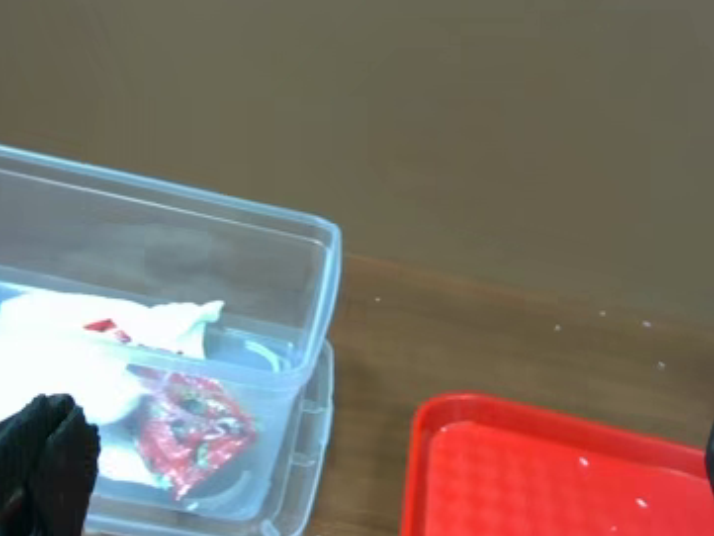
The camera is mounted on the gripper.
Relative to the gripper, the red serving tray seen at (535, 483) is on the right.
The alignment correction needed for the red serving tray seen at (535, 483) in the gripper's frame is 8.3 centimetres right and 25.9 centimetres down.
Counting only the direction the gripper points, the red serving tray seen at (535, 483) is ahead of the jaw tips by 20.8 centimetres.
